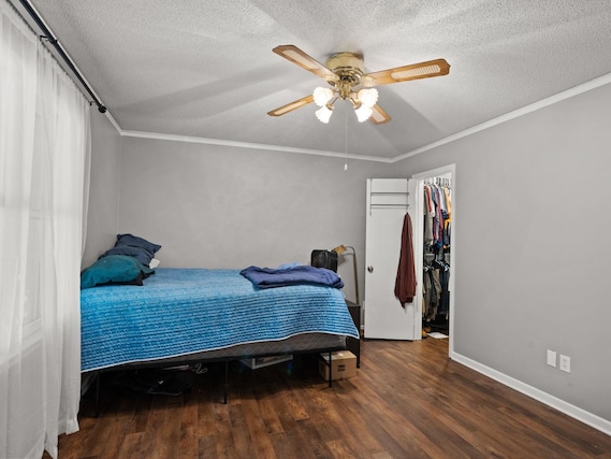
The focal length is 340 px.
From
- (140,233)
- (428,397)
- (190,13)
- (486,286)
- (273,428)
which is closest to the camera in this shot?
(190,13)

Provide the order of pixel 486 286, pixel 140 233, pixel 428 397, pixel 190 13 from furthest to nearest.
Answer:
pixel 140 233 > pixel 486 286 > pixel 428 397 > pixel 190 13

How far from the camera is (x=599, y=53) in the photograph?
211 centimetres

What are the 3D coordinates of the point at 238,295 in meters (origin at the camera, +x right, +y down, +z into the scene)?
(-0.51, 0.51, 2.66)

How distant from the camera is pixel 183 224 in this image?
13.9 ft

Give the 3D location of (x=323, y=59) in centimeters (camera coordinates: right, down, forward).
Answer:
(12, -113, 228)

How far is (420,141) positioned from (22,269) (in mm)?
3892

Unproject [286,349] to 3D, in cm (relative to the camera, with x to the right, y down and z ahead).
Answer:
(-16, 98, 280)

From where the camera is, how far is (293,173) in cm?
464

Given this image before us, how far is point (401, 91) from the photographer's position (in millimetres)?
2776

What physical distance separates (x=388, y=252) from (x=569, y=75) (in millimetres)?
2601

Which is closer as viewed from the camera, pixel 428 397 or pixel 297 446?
pixel 297 446

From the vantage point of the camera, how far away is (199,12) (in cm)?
184

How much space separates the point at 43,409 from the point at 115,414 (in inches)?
28.2

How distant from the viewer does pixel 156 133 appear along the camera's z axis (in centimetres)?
412

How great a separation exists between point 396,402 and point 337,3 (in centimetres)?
271

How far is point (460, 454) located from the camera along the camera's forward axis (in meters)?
2.02

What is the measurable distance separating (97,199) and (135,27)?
67.3 inches

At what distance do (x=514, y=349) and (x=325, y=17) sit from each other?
3.04 meters

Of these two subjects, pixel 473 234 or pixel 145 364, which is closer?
pixel 145 364

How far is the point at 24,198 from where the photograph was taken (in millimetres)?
1654

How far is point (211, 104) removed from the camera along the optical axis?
3188 millimetres
